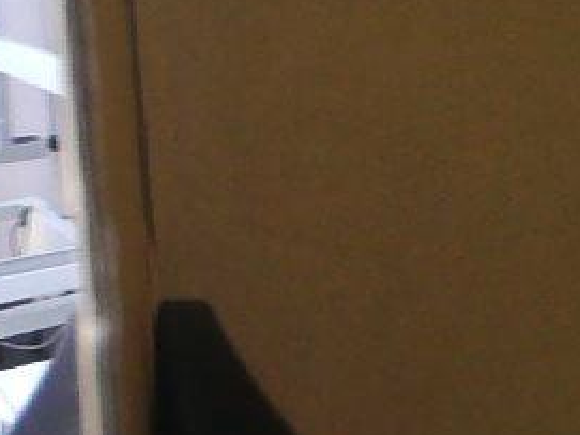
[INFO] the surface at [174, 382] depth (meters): 0.099
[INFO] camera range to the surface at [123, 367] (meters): 0.100
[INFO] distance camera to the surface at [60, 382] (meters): 0.097
